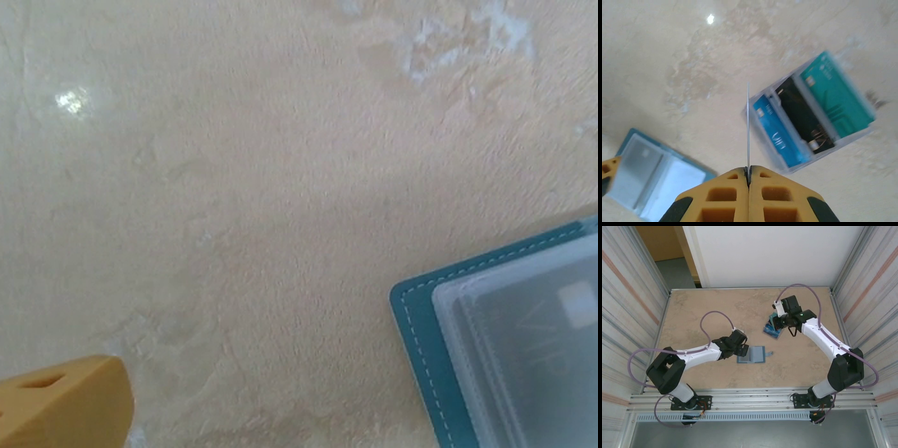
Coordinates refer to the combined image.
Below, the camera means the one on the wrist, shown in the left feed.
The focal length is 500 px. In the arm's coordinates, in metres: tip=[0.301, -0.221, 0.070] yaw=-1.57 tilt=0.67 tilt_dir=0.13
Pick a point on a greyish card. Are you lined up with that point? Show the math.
Greyish card: at (571, 333)
Spot straight below the gripper: (389, 343)
Gap right in the image ≈ 0.048 m
Gap up in the image ≈ 0.004 m
Image right, in the arm's axes = (cos(yaw), sin(yaw)) = (cos(-1.57), sin(-1.57)) = (0.001, -1.000)
Image up, in the arm's axes = (-sin(yaw), cos(yaw)) = (1.000, 0.001)
Move = gap right × image right + gap up × image up = 0.048 × (0.001, -1.000) + 0.004 × (1.000, 0.001) = (0.004, -0.048) m
Target = tip + move = (0.301, -0.221) + (0.004, -0.048) = (0.305, -0.269) m
Length of the move = √(0.004² + (-0.048)²) = 0.048 m
Lined up (within 0.02 m)? 0.048 ≥ 0.02, so no
